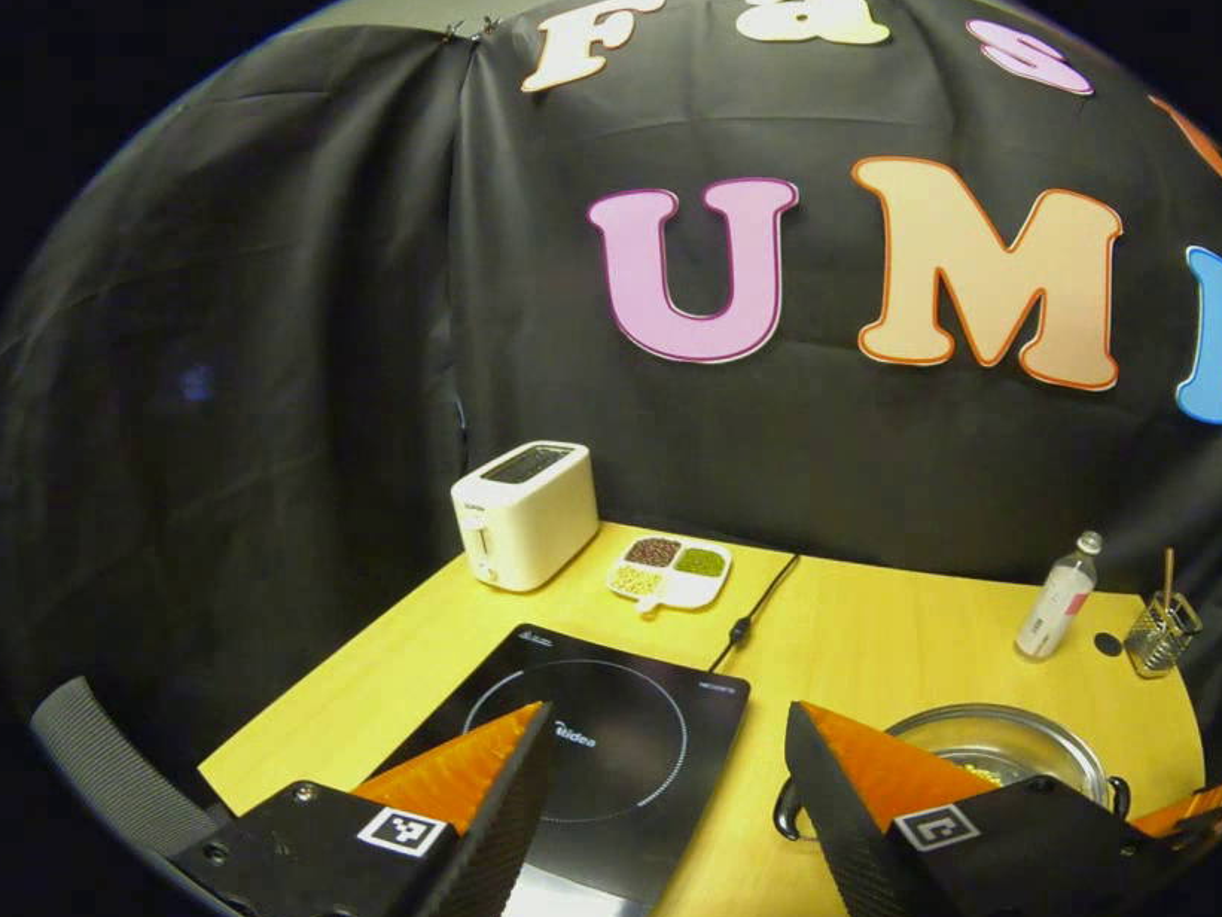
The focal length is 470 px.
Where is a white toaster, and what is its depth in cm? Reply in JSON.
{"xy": [524, 494], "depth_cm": 53.2}
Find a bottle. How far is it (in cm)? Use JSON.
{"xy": [1073, 573], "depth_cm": 37.0}
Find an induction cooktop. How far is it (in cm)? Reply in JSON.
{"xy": [643, 715], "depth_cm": 35.8}
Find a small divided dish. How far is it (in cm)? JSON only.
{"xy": [670, 569], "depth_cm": 60.8}
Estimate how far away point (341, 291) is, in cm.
51.7
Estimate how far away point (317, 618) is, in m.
0.591
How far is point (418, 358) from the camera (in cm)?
68.6
